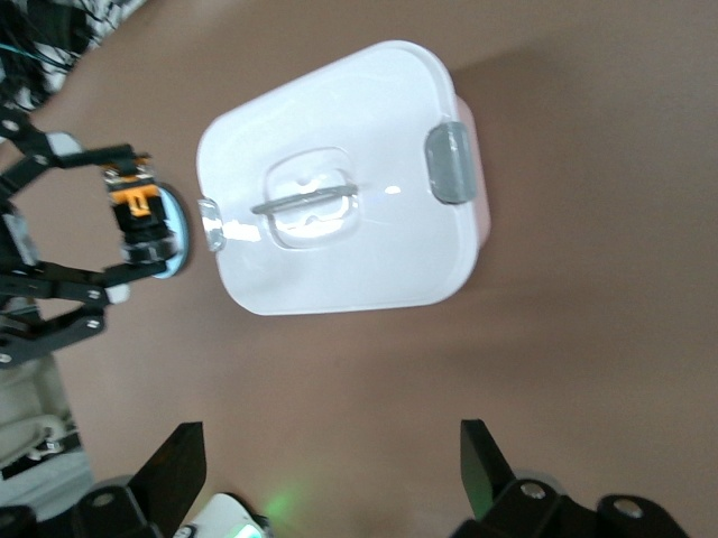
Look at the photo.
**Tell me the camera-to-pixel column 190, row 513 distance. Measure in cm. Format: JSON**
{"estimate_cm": 100.7}

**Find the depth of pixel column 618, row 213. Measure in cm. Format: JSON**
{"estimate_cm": 43.9}

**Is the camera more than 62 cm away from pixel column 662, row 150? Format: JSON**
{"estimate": false}

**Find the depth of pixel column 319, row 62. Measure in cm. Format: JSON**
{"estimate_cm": 59.9}

